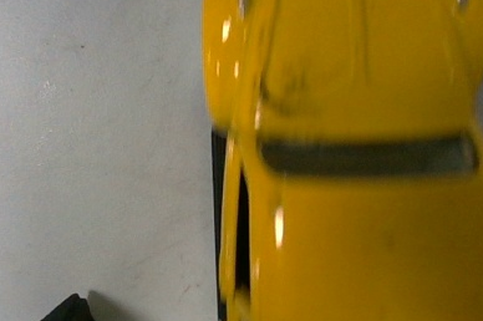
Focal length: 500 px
How big is the sideways gap from the hand to the toy near (360, 210), and which way?
Answer: right by 0.4 in
